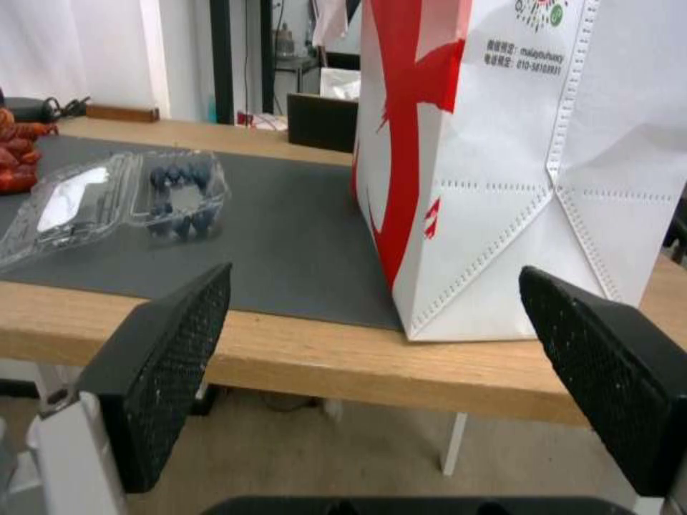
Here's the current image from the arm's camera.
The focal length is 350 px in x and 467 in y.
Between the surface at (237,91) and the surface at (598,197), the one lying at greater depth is the surface at (237,91).
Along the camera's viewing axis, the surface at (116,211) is 36.2 centimeters out.
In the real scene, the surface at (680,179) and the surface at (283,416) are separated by 116.1 centimeters, point to point.
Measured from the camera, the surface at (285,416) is 121.5 centimeters away.
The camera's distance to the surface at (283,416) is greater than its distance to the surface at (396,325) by 93.0 centimeters.
